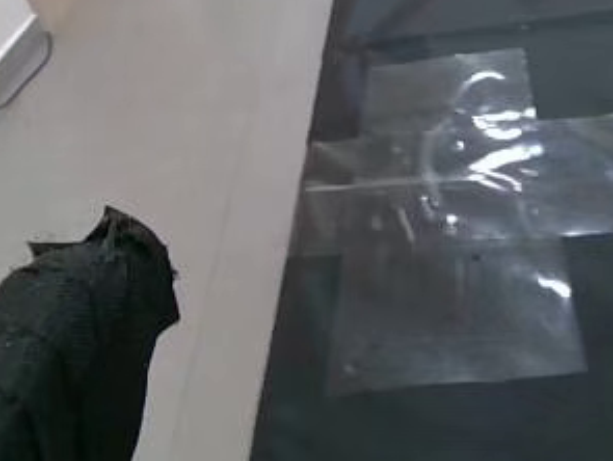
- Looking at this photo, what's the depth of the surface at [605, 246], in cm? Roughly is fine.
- about 21 cm
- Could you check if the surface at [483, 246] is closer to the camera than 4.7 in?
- no
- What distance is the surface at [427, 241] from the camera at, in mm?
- about 232 mm
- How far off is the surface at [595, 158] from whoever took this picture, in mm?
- about 242 mm
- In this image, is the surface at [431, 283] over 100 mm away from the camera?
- yes
